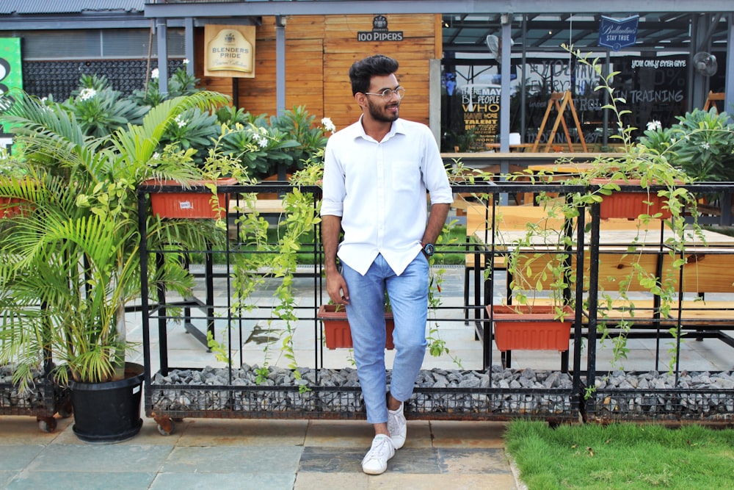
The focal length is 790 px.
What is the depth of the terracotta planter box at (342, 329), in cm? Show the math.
Endpoints: (318, 317), (393, 317)
Physical size ≈ 35.2 cm
Size in pixels = 393 − 318 = 75 px
Depth = focal length × physical size ÷ size in pixels = 790 × 35.2 ÷ 75 = 370.8 cm
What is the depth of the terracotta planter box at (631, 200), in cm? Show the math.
Endpoints: (592, 181), (670, 216)
Physical size ≈ 39.0 cm
Size in pixels = √((670 − 592)² + (216 − 181)²) = 85 px
Depth = focal length × physical size ÷ size in pixels = 790 × 39.0 ÷ 85 = 362.5 cm
